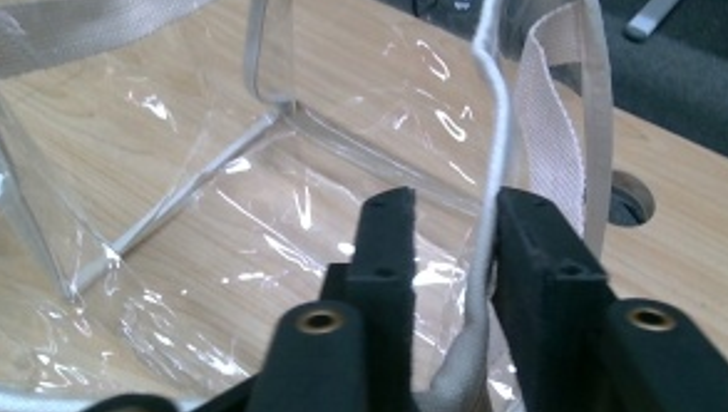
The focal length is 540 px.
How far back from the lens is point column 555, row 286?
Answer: Approximately 7.3 cm.
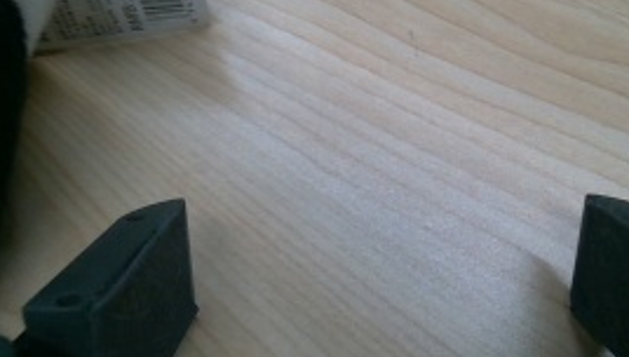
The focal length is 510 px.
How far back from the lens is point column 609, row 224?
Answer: Approximately 7.6 cm.
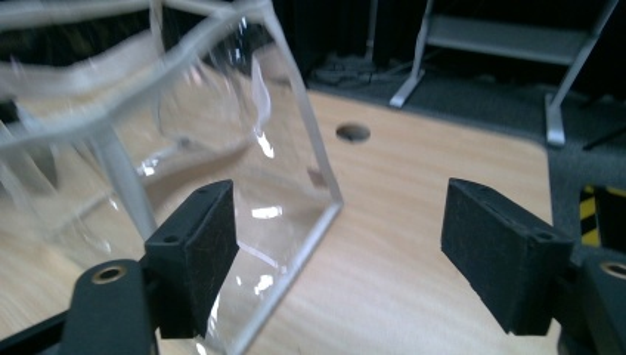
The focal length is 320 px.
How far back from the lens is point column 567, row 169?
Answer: Approximately 138.3 cm.
